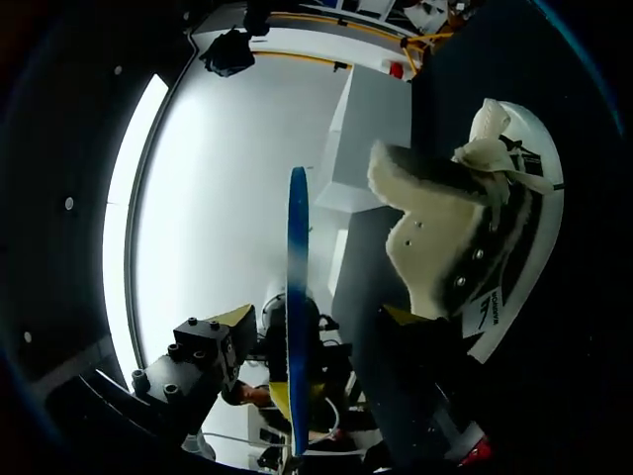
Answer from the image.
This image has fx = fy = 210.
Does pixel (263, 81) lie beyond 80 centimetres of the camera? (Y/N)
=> Y
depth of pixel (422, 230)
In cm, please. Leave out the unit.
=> 15.6
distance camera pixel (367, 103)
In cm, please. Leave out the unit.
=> 34.6
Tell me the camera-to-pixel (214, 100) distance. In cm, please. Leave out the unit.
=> 146.4
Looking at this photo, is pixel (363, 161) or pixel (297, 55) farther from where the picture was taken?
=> pixel (297, 55)
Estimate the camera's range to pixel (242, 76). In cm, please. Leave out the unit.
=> 147.3
